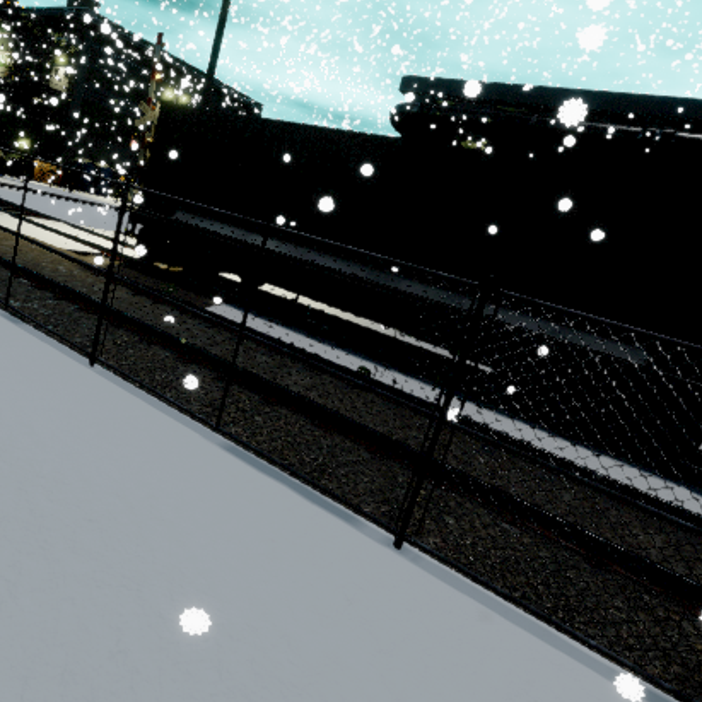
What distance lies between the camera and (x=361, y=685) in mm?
2959

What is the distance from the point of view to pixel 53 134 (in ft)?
146

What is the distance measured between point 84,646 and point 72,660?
9cm

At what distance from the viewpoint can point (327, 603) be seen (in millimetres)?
3517

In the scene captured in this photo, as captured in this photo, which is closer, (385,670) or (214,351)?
(385,670)

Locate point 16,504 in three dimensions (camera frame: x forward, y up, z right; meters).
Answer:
(3.42, -1.03, -2.24)

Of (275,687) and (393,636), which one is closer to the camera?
(275,687)

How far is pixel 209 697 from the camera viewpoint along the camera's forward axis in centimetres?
260

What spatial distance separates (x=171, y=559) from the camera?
11.1 ft

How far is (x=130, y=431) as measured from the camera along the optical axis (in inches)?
194

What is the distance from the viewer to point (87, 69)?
148ft

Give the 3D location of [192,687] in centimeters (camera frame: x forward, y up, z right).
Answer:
(263, -164, -79)

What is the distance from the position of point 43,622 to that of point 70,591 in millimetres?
206

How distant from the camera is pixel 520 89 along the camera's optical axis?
83.2 feet

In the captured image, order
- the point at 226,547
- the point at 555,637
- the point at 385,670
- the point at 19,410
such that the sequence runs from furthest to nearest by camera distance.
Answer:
the point at 19,410 → the point at 555,637 → the point at 226,547 → the point at 385,670

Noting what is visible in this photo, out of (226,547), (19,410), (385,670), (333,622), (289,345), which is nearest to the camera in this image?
(385,670)

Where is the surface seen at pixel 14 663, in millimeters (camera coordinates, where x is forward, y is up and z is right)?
(2558, -1551, -1676)

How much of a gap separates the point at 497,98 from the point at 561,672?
2650 centimetres

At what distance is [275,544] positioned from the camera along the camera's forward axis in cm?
395

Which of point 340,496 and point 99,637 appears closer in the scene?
point 99,637

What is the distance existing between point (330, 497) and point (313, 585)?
1266mm

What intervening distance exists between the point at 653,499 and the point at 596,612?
112 inches

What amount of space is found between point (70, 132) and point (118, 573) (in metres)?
52.8
